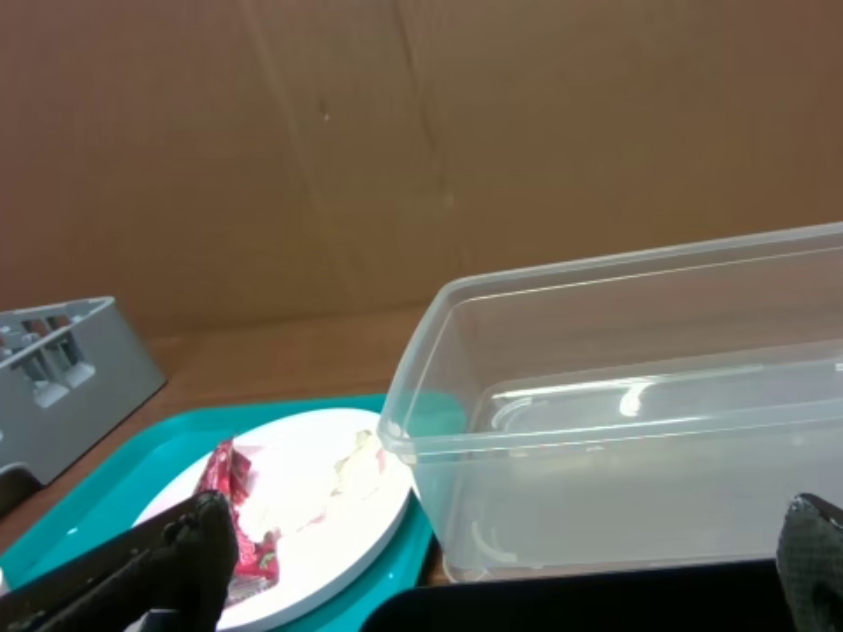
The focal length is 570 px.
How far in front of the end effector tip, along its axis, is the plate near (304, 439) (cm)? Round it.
28 cm
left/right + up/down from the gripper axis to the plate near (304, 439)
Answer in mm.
153 mm to the left, 194 mm down
